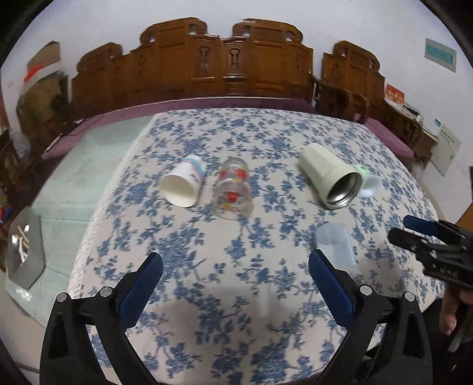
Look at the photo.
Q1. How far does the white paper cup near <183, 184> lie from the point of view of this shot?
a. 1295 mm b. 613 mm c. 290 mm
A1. c. 290 mm

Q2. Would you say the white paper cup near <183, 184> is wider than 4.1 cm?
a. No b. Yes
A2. b. Yes

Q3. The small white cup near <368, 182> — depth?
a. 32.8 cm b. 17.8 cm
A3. a. 32.8 cm

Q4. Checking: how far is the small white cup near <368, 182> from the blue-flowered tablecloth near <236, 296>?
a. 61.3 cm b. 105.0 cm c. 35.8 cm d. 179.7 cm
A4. c. 35.8 cm

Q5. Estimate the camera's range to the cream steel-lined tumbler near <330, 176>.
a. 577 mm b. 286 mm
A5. b. 286 mm

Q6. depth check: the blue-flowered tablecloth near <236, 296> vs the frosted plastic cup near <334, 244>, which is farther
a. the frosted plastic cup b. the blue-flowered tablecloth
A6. a. the frosted plastic cup

